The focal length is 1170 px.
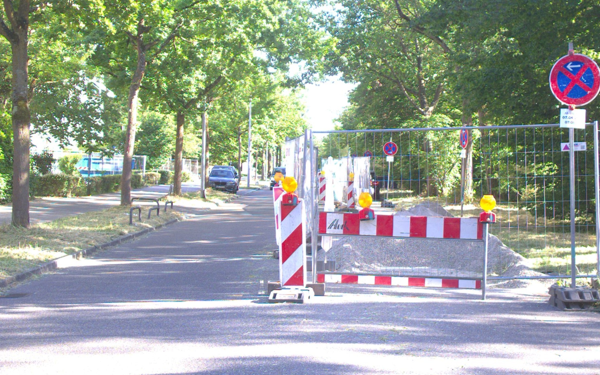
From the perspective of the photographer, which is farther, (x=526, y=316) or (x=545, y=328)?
(x=526, y=316)

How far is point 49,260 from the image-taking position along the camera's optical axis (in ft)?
61.0

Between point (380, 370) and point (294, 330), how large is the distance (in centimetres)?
229

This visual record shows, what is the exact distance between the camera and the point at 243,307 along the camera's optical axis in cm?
1309

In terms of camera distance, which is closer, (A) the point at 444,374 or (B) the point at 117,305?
(A) the point at 444,374

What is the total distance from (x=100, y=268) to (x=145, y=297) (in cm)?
457

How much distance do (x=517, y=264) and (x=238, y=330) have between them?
7.51 metres

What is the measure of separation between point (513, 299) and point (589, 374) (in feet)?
17.4

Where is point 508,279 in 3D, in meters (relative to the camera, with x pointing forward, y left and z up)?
(16.89, -3.01, -1.31)

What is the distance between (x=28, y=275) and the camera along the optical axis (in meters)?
16.7

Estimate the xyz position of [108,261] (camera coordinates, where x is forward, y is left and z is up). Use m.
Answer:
(20.39, 3.35, -1.27)

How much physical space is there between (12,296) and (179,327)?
4.29 m

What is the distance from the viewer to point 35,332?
11369 millimetres

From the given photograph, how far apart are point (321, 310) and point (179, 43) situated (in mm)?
25738

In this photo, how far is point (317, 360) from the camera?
937 centimetres

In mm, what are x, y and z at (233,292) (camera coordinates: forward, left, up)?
(14782, 836, -1315)

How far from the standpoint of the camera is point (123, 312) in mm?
12932

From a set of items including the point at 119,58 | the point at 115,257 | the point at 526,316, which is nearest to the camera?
the point at 526,316

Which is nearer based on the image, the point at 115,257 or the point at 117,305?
the point at 117,305

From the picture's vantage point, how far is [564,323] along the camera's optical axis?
12.1m

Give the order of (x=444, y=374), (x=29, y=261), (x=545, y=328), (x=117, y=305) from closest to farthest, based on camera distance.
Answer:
(x=444, y=374) → (x=545, y=328) → (x=117, y=305) → (x=29, y=261)

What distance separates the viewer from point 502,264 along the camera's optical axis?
17.8 meters

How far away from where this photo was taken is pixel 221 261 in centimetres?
1997
